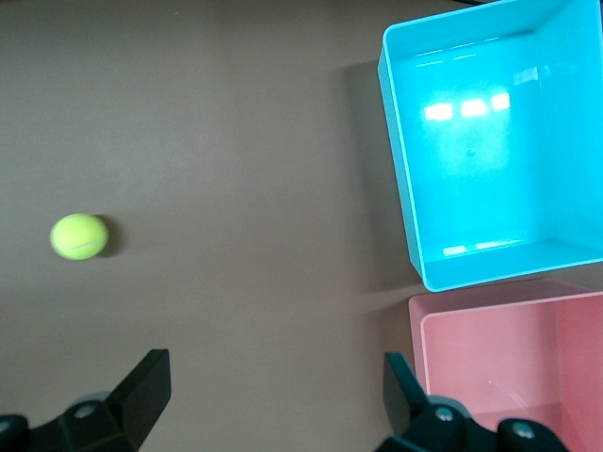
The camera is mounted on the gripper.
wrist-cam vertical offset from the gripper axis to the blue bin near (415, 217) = up 0.04 metres
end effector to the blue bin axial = 0.29 metres
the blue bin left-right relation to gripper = right
